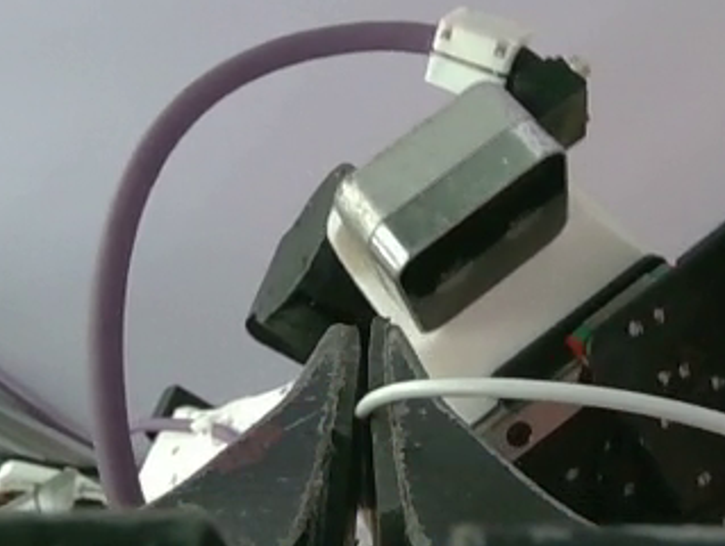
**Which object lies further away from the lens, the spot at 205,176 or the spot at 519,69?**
the spot at 205,176

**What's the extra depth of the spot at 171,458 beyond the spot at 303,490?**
40.3 cm

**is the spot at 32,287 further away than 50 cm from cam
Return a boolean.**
true

